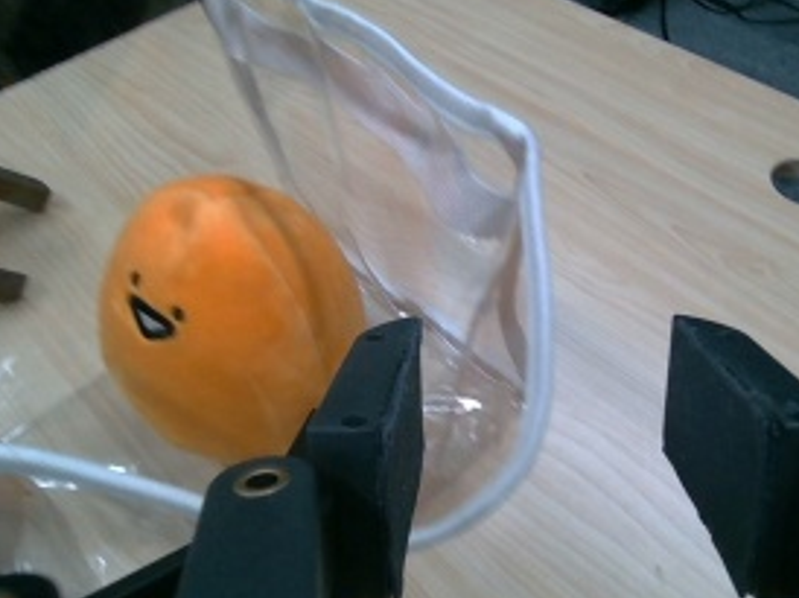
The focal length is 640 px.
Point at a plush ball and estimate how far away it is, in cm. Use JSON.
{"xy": [225, 313], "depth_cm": 24.4}
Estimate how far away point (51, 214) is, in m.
0.442
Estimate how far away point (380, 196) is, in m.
0.444
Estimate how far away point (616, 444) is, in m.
0.336
